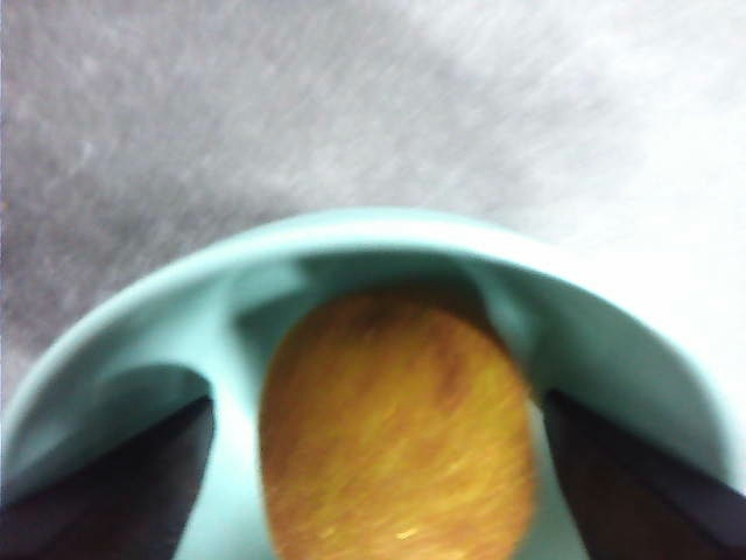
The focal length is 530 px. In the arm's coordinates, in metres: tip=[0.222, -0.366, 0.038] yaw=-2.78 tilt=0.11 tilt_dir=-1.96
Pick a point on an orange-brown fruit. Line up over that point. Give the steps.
Orange-brown fruit: at (396, 433)
Going straight down, the gripper lands at: (386, 407)
Offset right in the picture ≈ -0.001 m
Offset up in the picture ≈ 0.012 m, after correcting for the viewing angle (in raw pixels, the point is below the landing spot)
Picture right, in the arm's axes = (cos(yaw), sin(yaw)) = (cos(-2.78), sin(-2.78)) = (-0.935, -0.354)
Picture up, in the arm's axes = (-sin(yaw), cos(yaw)) = (0.354, -0.935)
Move = offset right * picture right + offset up * picture up = -0.001 * (-0.935, -0.354) + 0.012 * (0.354, -0.935) = (0.005, -0.011) m
New position = tip + move = (0.222, -0.366) + (0.005, -0.011) = (0.227, -0.377) m
Length of the move = sqrt(0.005^2 + (-0.011)^2) = 0.012 m
Lined up already (within 0.02 m)? 0.012 < 0.02, so yes
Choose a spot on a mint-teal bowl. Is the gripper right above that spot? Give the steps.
Mint-teal bowl: at (351, 239)
Going straight down, the gripper lands at: (386, 407)
Offset right in the picture ≈ -0.008 m
Offset up in the picture ≈ 0.048 m
Picture right, in the arm's axes = (cos(yaw), sin(yaw)) = (cos(-2.78), sin(-2.78)) = (-0.935, -0.354)
Picture up, in the arm's axes = (-sin(yaw), cos(yaw)) = (0.354, -0.935)
Move = offset right * picture right + offset up * picture up = -0.008 * (-0.935, -0.354) + 0.048 * (0.354, -0.935) = (0.024, -0.042) m
New position = tip + move = (0.222, -0.366) + (0.024, -0.042) = (0.246, -0.408) m
Length of the move = sqrt(0.024^2 + (-0.042)^2) = 0.048 m
Lined up (within 0.02 m)? 0.048 >= 0.02, so no
